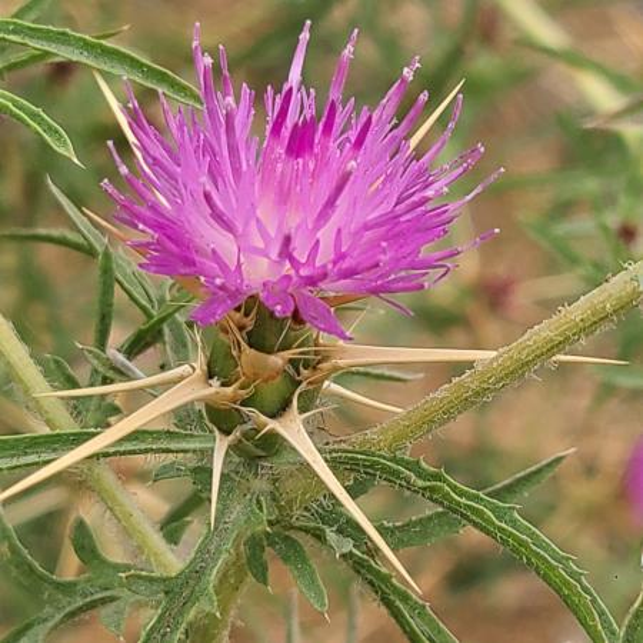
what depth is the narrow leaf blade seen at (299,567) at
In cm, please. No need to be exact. 13
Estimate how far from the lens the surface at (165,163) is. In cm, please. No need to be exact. 12
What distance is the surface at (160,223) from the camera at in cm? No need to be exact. 12
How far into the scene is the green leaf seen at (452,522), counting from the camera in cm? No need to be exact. 14
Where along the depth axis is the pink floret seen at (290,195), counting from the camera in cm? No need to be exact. 12
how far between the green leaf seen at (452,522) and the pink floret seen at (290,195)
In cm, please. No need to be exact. 3
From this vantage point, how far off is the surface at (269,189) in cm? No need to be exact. 12
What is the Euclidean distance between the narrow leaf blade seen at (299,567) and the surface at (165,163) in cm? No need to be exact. 3
